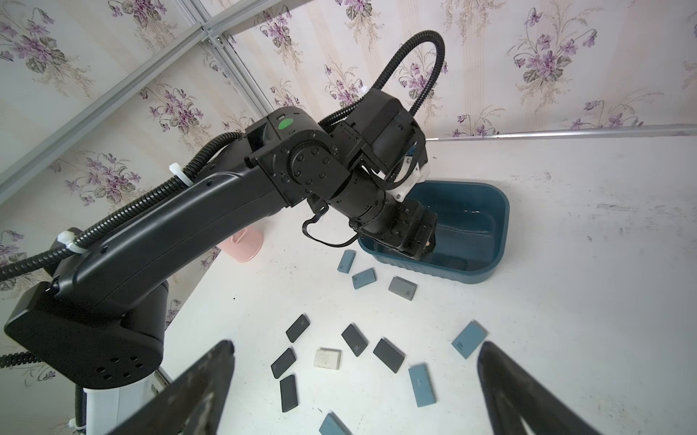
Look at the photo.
gripper to the white eraser at (327, 358): go left or go right? Answer: Left.
gripper to the grey eraser at (400, 287): go left or go right? Answer: Right.
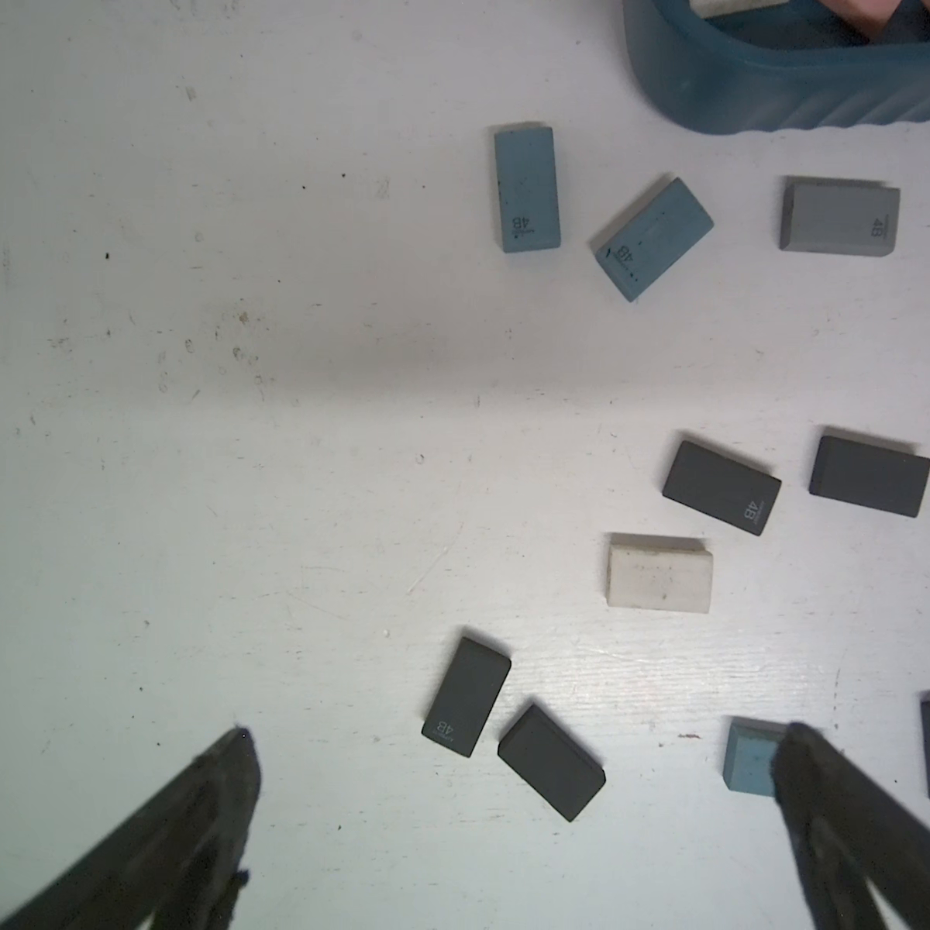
gripper to the off-white eraser at (659, 579): go left or go right? Answer: Right.
gripper to the dark eraser at (731, 492): go left or go right? Answer: Right.
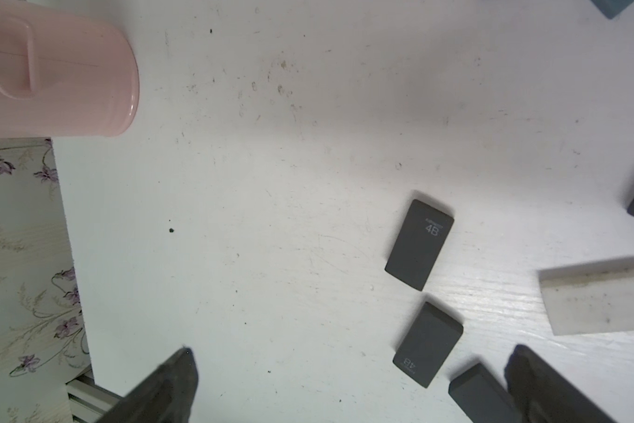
gripper to the pink cup: go left or go right? Answer: Left.
gripper to the dark eraser at (434, 334): go left or go right? Answer: Right.
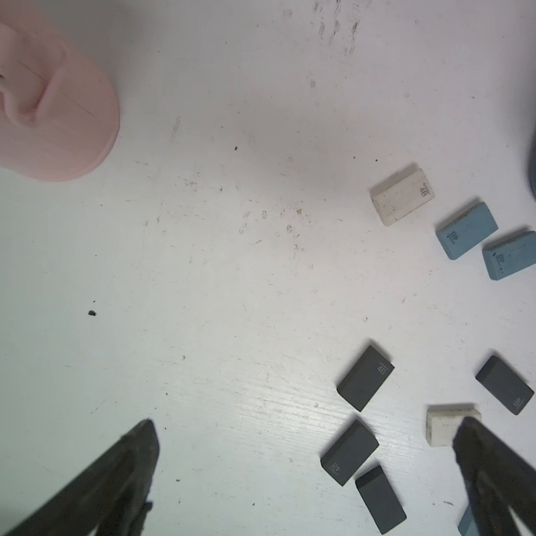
gripper to the off-white eraser at (407, 194): go left or go right? Answer: Right.
gripper to the black eraser at (496, 376): go left or go right? Answer: Right.
